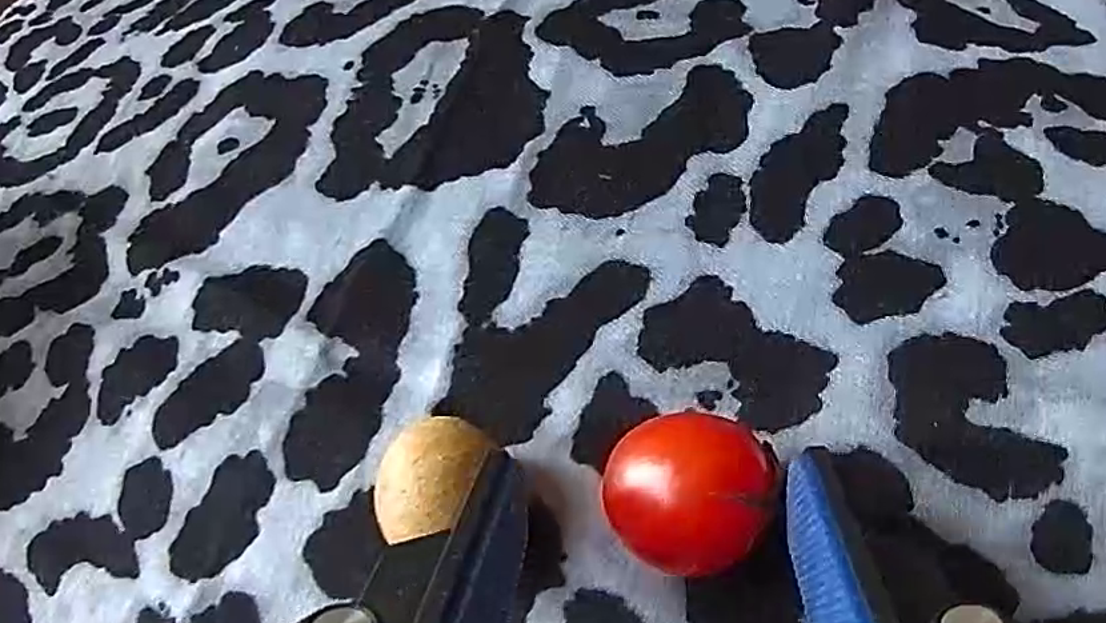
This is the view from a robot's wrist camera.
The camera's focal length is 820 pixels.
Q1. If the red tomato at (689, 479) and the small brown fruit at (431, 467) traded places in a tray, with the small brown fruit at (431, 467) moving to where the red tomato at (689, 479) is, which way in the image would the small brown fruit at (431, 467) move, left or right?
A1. right

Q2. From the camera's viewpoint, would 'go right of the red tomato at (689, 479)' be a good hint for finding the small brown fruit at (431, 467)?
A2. no

